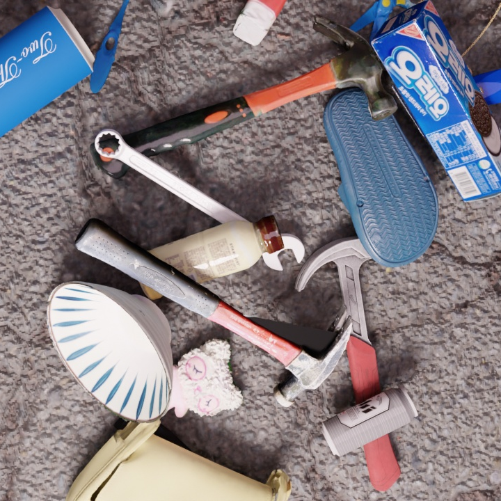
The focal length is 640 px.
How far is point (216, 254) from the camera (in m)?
0.680
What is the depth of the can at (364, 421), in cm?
74.4
